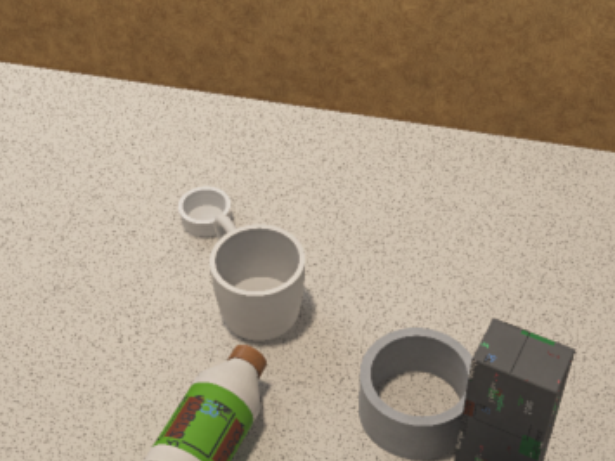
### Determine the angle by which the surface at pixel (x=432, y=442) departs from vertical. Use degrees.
approx. 0°

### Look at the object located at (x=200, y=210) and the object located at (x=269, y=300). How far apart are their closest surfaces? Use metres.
approx. 0.020 meters

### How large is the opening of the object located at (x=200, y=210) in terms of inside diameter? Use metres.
approx. 0.040 meters

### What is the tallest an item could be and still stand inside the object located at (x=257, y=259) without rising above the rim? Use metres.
approx. 0.058 meters

